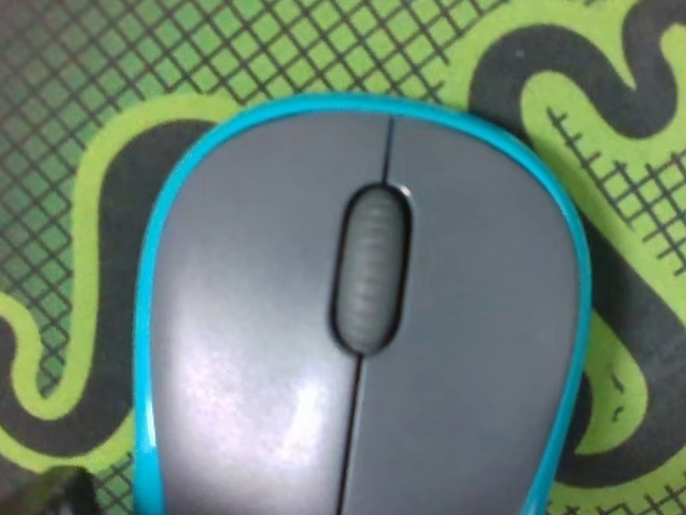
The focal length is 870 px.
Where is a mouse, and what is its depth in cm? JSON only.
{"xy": [362, 312], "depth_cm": 10.9}
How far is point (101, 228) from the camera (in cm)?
12.9
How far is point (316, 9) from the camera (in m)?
0.120
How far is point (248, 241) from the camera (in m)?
0.109
